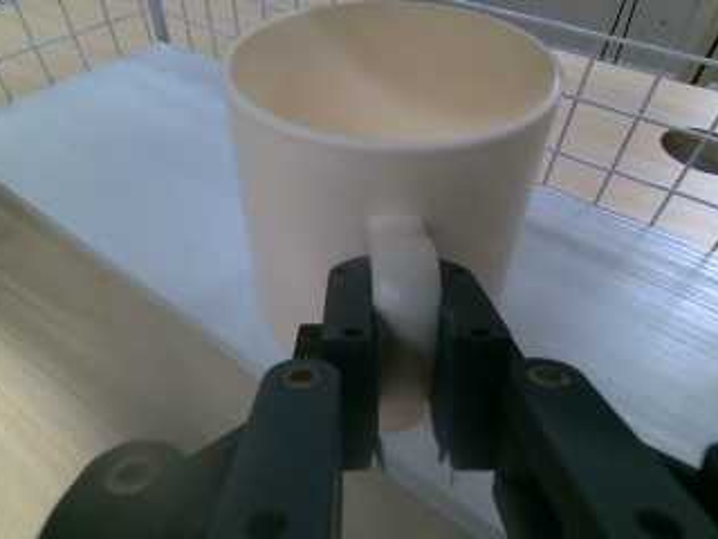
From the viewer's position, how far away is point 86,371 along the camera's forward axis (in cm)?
17.9

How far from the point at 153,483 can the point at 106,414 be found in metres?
0.132

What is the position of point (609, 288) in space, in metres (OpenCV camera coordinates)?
(0.098, 0.007, 0.192)

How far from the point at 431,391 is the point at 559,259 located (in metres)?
0.135

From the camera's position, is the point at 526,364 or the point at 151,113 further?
the point at 151,113

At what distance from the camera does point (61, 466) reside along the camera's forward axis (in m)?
0.155

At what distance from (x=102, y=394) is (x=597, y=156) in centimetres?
27.7

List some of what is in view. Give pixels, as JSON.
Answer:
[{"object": "cream mug", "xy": [384, 169]}]

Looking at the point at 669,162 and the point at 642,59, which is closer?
the point at 669,162

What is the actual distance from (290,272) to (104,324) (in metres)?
0.108

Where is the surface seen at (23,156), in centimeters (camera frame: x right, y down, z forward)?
(-17.1, -5.8, 24.5)

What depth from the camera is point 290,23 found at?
0.156m

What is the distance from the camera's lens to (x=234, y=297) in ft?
0.602

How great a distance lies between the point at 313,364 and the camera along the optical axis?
7.2cm

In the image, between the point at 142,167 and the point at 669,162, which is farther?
the point at 669,162

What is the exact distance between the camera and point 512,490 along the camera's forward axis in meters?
0.073

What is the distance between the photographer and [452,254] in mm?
118

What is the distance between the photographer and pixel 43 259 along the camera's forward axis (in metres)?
0.217
